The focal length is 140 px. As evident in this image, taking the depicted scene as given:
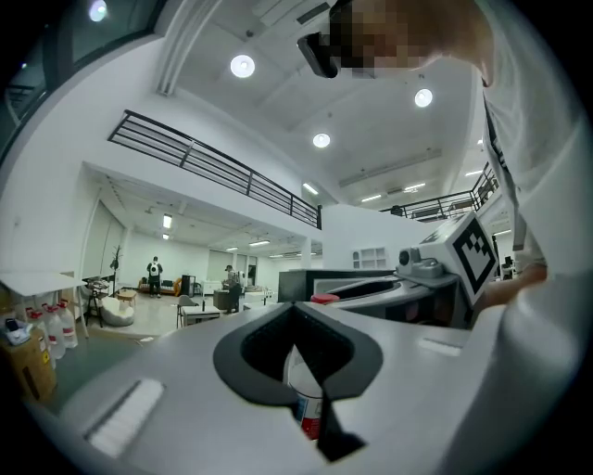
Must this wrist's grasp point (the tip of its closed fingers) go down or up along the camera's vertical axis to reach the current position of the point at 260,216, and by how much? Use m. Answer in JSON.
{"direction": "up", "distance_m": 0.468}

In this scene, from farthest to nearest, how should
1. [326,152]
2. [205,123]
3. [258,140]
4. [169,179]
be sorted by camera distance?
1. [326,152]
2. [258,140]
3. [205,123]
4. [169,179]

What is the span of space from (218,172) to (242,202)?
882 mm

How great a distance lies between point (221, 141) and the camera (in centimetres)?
280.1

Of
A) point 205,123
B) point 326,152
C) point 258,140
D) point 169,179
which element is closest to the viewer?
point 169,179

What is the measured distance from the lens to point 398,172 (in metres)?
4.482

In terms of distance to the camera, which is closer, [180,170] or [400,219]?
[180,170]

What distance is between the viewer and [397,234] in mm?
3251

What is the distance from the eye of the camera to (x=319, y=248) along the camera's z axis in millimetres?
5213

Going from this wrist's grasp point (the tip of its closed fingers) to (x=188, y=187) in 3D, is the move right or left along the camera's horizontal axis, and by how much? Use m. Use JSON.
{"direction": "left", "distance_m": 1.830}

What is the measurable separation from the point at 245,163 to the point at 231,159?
1.312ft

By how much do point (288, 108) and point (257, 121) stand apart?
92.7 cm

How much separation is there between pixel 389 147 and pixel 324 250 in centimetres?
422.1

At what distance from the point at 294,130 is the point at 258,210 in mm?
2705

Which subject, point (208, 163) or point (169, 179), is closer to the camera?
point (169, 179)

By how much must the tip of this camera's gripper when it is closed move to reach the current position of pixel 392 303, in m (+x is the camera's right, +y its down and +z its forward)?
(0.074, 0.004, -0.016)

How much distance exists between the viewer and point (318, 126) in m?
3.469

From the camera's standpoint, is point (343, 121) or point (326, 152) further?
point (326, 152)

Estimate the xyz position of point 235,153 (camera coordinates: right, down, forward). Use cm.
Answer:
(-142.4, -201.9, 306.3)

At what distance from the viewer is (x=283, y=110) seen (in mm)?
3021

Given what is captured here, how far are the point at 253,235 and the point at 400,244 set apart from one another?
4.351 metres

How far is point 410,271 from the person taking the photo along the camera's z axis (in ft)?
0.405

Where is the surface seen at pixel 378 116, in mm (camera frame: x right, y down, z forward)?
(2416, -3343, 2879)

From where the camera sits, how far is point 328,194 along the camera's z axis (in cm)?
544.9

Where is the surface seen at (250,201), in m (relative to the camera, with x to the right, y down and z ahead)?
(-0.955, -0.738, 3.036)

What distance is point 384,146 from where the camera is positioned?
374.5cm

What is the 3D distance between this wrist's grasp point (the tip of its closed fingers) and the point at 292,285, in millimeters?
363
